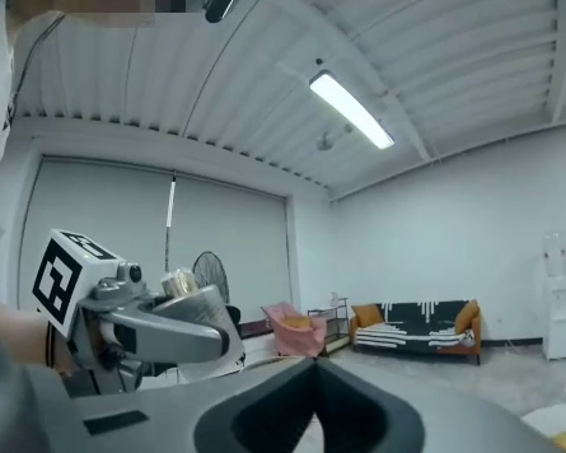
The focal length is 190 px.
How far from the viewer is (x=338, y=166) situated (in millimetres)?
3102

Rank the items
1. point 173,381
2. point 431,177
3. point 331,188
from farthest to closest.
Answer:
point 331,188
point 431,177
point 173,381

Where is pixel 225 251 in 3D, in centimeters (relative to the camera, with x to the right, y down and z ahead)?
(-78.5, 32.2, 260.6)

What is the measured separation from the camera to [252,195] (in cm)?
310.5

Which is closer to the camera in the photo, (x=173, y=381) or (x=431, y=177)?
(x=173, y=381)

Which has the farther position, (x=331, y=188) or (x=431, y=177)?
(x=331, y=188)

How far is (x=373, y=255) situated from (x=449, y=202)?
4.904 ft

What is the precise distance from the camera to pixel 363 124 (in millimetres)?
1721

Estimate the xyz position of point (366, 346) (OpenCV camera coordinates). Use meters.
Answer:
(1.136, 1.665, 2.143)

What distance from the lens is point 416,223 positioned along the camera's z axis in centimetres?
251.5

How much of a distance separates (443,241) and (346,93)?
7.530 ft

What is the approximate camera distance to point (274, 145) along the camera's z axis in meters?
2.642

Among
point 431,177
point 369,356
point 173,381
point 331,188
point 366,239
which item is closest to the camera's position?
point 173,381

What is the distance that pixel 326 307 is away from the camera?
10.091ft

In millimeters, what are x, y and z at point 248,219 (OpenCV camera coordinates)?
(-521, -111, 2957)

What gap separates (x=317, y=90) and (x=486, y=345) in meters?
3.485

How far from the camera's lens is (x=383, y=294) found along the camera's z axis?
2718 millimetres

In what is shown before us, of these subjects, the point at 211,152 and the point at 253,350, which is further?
the point at 211,152

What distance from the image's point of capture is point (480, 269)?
164.8cm

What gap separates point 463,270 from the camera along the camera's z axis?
1826 mm

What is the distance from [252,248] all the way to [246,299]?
29.35 inches

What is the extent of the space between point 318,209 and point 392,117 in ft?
6.627

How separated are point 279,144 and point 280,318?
7.687ft
